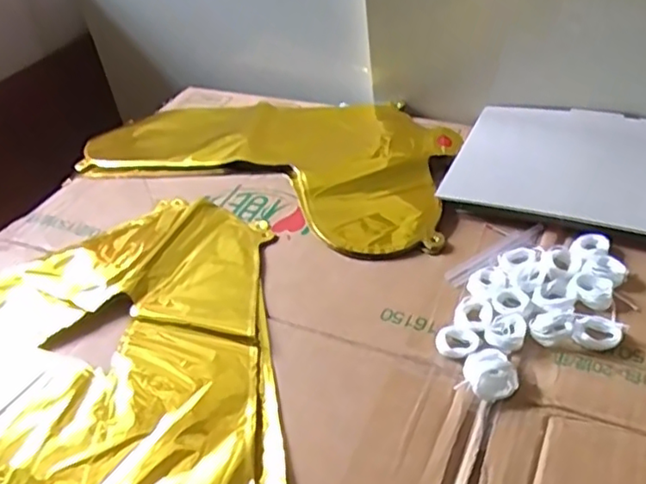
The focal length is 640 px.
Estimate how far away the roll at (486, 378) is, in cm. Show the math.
Edge pixels: (463, 364), (518, 386)
True size ≈ 3.8 cm
Apparent size = sqrt((518 - 463)^2 + (386 - 364)^2) = 59 px
Depth = focal length * true size / apparent size = 640 * 3.8 / 59 = 41.2 cm
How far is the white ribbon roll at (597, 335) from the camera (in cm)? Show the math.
Edge pixels: (572, 333), (624, 333)
True size ≈ 3.5 cm
Apparent size = 624 - 572 = 52 px
Depth = focal length * true size / apparent size = 640 * 3.5 / 52 = 43.1 cm
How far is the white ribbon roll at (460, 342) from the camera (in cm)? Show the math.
Edge pixels: (434, 342), (480, 342)
True size ≈ 3.2 cm
Apparent size = 480 - 434 = 46 px
Depth = focal length * true size / apparent size = 640 * 3.2 / 46 = 44.5 cm
